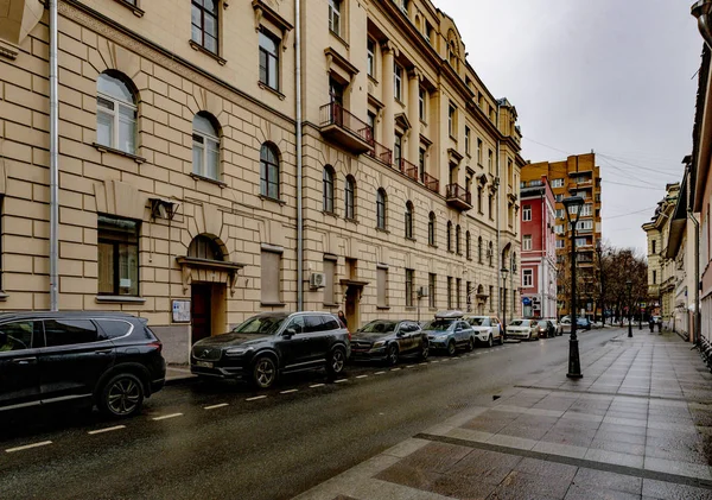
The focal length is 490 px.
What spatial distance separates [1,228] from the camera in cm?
1118

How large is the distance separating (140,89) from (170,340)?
7.35 meters

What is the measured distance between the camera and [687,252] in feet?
98.0

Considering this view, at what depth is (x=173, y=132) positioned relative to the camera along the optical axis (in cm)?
1524

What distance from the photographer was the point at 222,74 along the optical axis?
55.9ft

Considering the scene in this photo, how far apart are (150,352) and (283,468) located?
414cm

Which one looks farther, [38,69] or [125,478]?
[38,69]

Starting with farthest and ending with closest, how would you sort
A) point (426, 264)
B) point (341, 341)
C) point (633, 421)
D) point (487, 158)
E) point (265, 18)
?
point (487, 158) > point (426, 264) > point (265, 18) > point (341, 341) > point (633, 421)

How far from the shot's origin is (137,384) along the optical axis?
8445mm

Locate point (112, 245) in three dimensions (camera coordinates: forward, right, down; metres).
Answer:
(13.53, -6.68, -0.13)

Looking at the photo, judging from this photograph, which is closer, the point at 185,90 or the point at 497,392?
the point at 497,392

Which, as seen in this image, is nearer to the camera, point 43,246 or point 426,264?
point 43,246

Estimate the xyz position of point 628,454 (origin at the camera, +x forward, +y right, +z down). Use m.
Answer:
(6.05, 3.34, 2.50)

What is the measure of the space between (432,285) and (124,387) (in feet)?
83.2

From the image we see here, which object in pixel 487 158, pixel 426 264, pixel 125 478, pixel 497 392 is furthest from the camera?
pixel 487 158

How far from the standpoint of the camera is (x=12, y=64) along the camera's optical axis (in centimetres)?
1141

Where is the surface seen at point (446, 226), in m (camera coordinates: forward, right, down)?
(34.62, 6.37, -1.66)

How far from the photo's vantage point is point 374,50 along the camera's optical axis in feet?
89.3

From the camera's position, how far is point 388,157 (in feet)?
88.9

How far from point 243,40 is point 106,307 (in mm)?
10640

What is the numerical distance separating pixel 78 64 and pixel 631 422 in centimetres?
1464

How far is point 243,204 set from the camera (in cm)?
1748

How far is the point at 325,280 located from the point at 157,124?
9641mm
